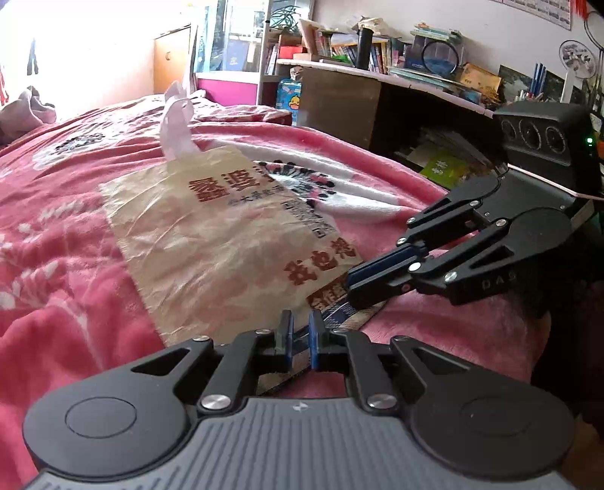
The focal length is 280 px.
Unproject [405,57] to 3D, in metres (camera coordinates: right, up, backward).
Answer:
(0.491, 0.894, -1.009)

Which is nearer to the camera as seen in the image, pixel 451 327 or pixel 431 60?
pixel 451 327

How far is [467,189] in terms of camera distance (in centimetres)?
19.4

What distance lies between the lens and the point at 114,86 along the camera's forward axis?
226.9 cm

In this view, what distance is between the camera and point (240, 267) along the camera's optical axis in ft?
0.576

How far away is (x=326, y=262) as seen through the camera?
0.666 feet

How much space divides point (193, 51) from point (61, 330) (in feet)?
7.920

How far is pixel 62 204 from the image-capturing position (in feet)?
0.695

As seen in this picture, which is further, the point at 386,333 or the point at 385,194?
the point at 385,194

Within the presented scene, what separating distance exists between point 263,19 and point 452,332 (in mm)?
1903

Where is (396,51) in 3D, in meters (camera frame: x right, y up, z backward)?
(0.464, 0.945, -1.036)

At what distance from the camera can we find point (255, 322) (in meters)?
0.152

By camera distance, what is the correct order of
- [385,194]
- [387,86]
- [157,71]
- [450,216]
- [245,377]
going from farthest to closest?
[157,71]
[387,86]
[385,194]
[450,216]
[245,377]

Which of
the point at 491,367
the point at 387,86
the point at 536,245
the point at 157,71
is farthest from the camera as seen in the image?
the point at 157,71

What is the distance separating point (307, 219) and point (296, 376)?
0.444ft

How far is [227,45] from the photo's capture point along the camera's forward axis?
155.7 centimetres

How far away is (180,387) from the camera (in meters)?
0.064

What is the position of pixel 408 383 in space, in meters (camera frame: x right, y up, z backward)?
(0.033, -0.040, -0.074)

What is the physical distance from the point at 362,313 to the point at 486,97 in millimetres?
1184

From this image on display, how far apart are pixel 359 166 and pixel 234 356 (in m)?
0.314

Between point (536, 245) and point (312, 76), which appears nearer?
point (536, 245)

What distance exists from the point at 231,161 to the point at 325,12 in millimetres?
1753

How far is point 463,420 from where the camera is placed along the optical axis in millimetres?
45
